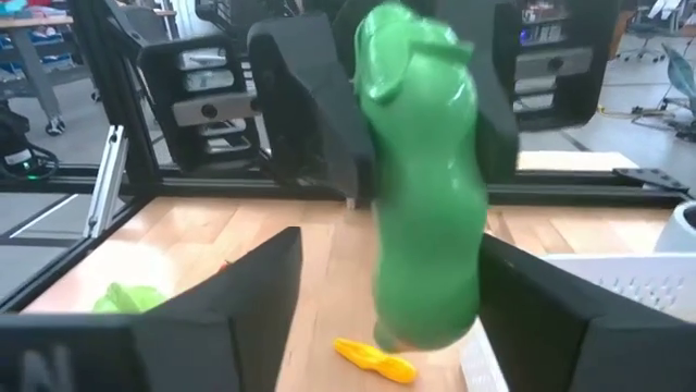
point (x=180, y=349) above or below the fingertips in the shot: Below.
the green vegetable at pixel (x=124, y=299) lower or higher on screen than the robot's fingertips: Lower.
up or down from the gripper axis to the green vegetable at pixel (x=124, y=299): Down.
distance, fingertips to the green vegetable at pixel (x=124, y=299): 26.8 centimeters.
